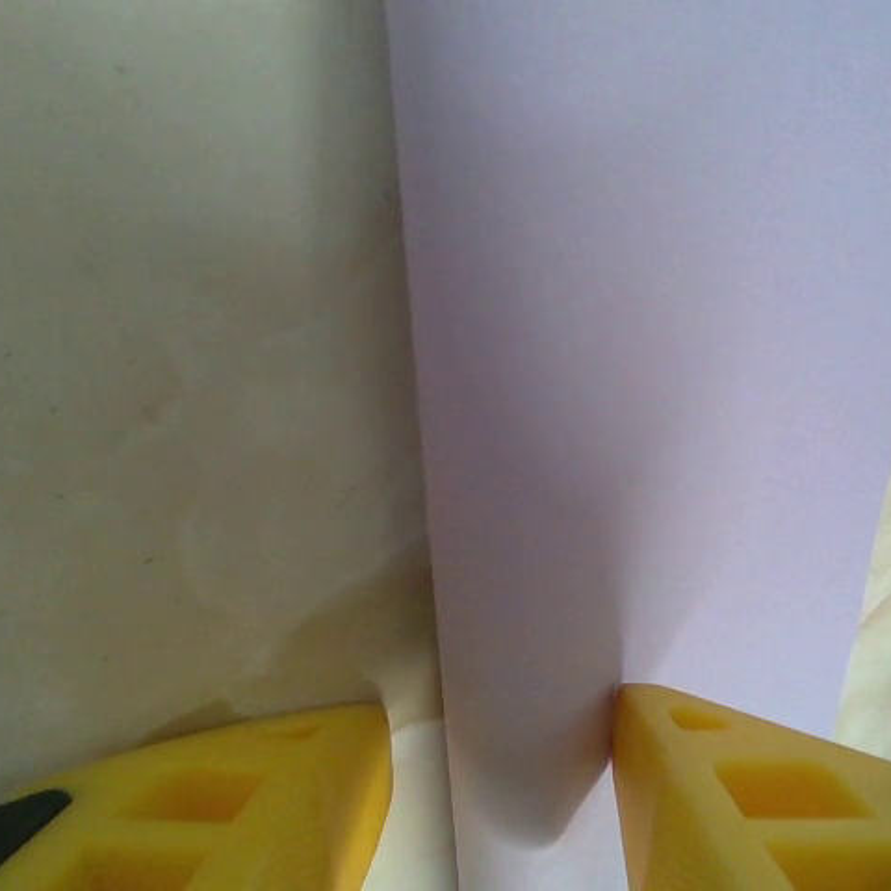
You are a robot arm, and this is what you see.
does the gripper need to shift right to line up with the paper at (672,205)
Yes
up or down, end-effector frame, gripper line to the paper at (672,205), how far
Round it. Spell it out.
Up six centimetres
